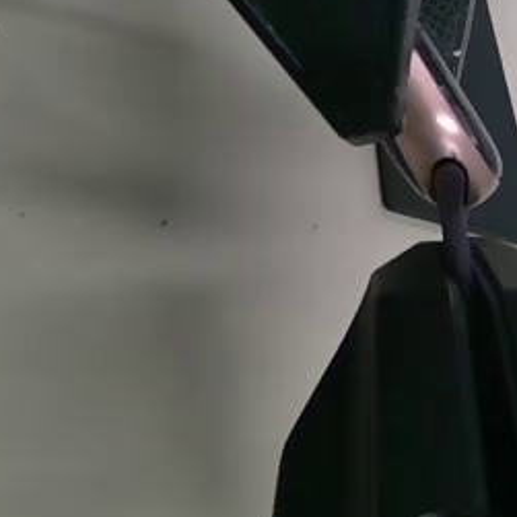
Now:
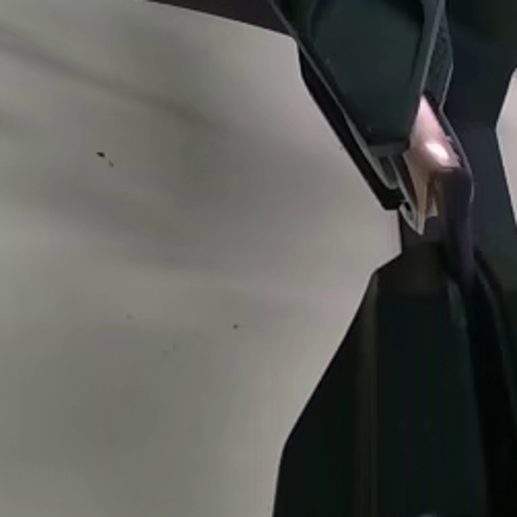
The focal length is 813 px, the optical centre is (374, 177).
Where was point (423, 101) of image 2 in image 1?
moved
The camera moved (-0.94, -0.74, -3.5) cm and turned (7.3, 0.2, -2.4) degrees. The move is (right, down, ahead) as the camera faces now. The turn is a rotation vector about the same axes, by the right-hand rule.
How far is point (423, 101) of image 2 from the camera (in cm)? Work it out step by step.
Match in image 1: it moved, so can't triangulate
Estimated depth ≈ 10.4 cm
